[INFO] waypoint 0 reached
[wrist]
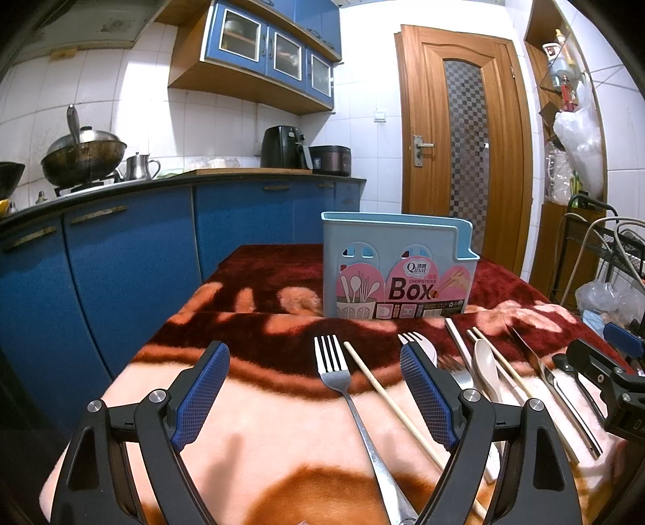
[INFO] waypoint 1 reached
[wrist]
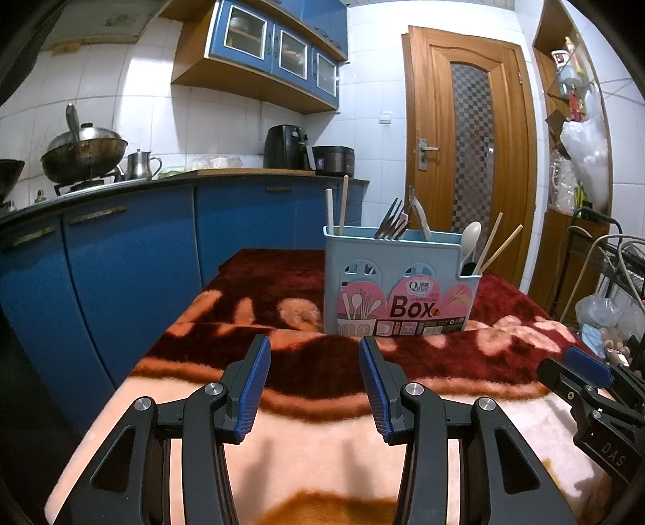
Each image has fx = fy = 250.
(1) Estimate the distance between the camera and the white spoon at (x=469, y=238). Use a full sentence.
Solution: The white spoon at (x=469, y=238) sits 26.4 cm from the camera.
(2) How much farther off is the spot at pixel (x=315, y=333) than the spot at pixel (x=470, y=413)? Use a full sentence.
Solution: The difference in camera distance, the spot at pixel (x=315, y=333) minus the spot at pixel (x=470, y=413), is 20.2 cm.
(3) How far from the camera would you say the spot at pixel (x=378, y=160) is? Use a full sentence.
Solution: The spot at pixel (x=378, y=160) sits 149.0 cm from the camera.
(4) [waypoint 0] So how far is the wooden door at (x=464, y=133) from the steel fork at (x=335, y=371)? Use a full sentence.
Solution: Going straight from the wooden door at (x=464, y=133) to the steel fork at (x=335, y=371) covers 149.6 cm.
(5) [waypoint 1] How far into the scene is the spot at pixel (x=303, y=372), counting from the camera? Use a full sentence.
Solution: Relative to the camera, the spot at pixel (x=303, y=372) sits at a depth of 20.9 cm.
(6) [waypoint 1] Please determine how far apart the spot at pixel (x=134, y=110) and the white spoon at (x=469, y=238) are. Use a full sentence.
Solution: Measured in 3D, the distance from the spot at pixel (x=134, y=110) to the white spoon at (x=469, y=238) is 125.1 cm.
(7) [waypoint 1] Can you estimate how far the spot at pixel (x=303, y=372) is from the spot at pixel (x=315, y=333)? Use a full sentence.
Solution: The 3D distance between the spot at pixel (x=315, y=333) and the spot at pixel (x=303, y=372) comes to 6.2 cm.
